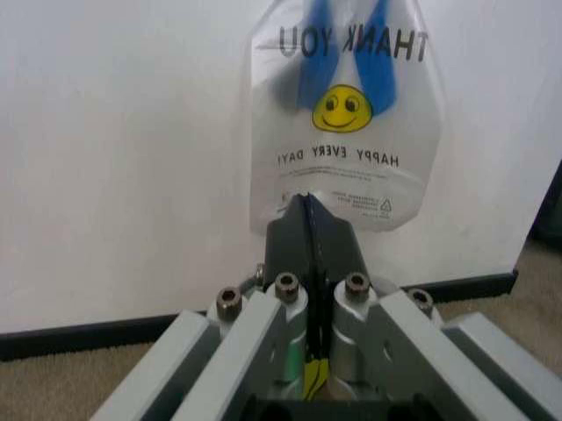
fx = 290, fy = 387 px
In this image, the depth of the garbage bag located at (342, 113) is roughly 18.7 inches.
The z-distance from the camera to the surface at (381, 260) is 24.4 inches.
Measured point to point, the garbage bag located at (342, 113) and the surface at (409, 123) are 4.2 inches apart.
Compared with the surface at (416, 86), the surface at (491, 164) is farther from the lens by 5.6 inches.
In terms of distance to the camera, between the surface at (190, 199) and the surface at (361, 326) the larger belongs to the surface at (190, 199).
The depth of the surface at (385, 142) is 18.8 inches.
